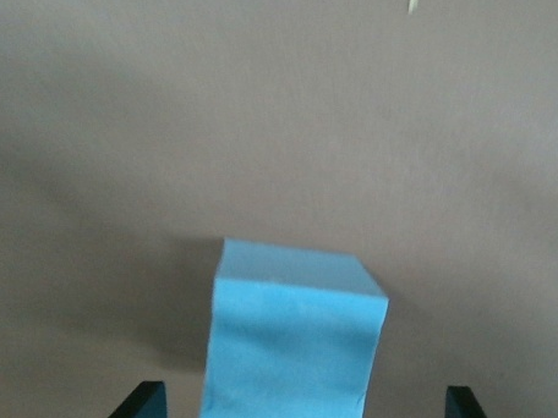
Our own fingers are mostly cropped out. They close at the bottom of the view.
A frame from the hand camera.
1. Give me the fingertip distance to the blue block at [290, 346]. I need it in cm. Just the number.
2.8
